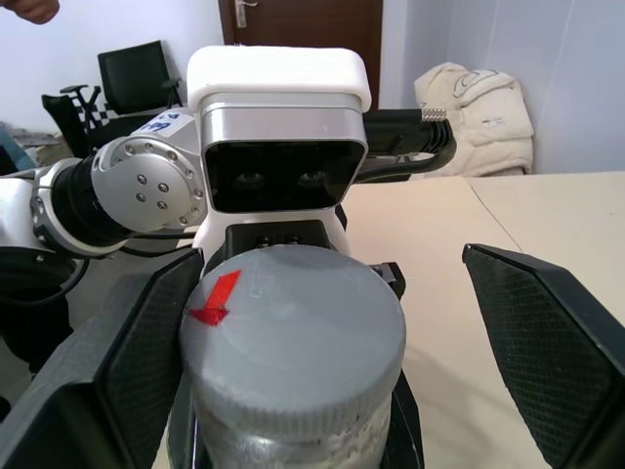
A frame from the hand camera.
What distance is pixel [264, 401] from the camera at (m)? 0.063 metres
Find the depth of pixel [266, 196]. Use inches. 4.4 inches
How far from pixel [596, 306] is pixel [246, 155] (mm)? 76 millimetres
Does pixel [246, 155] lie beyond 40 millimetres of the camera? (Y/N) Y
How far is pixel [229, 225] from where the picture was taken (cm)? 12.6 centimetres
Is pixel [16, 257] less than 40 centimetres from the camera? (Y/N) Y
